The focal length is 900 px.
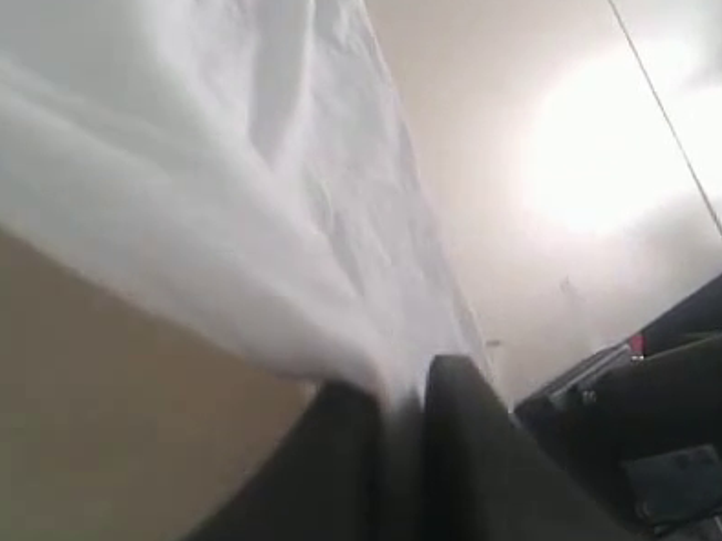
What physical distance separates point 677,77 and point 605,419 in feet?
1.555

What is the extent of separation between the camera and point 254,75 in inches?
17.26

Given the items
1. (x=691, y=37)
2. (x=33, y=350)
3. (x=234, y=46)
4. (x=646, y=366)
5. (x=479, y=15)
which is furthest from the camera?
(x=691, y=37)

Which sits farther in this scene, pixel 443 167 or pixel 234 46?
pixel 443 167

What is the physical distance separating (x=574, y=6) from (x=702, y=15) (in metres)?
0.303

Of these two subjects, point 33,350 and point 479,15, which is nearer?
point 33,350

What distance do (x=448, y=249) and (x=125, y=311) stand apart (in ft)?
0.727

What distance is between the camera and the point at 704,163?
84.5cm

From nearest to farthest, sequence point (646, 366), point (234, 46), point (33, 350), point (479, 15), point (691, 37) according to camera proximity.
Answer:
point (33, 350) → point (234, 46) → point (646, 366) → point (479, 15) → point (691, 37)

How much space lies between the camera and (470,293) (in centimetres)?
53.4

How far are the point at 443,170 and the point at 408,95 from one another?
52mm

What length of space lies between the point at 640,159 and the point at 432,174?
28.4 centimetres

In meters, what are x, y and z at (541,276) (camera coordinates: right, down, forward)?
(0.120, 0.004, 0.590)

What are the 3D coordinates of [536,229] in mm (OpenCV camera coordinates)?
(119, -28, 605)

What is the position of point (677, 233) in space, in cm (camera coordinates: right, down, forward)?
(26.9, -3.2, 75.1)

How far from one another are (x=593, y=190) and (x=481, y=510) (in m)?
0.628

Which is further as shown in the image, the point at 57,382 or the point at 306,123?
the point at 306,123

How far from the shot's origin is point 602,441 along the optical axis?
1.758 feet

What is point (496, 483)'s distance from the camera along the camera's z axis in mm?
84

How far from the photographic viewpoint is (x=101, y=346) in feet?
1.173

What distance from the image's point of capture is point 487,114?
2.019 feet

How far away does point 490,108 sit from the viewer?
619 millimetres

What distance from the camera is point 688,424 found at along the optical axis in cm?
50.1
